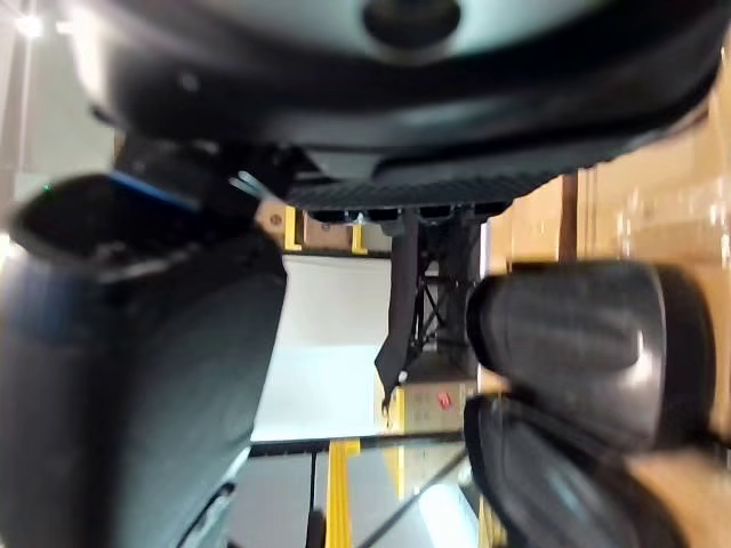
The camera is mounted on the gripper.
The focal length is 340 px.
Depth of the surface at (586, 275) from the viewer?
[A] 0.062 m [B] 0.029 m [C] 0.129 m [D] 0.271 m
D

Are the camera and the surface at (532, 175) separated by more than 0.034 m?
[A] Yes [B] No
A

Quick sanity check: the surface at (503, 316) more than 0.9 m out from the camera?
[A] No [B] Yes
A

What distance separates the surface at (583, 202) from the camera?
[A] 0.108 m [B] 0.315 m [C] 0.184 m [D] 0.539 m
B

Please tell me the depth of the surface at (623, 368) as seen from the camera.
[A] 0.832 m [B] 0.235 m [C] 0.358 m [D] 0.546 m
B

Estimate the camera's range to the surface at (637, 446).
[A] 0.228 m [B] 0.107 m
A

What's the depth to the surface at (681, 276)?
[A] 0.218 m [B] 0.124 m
A

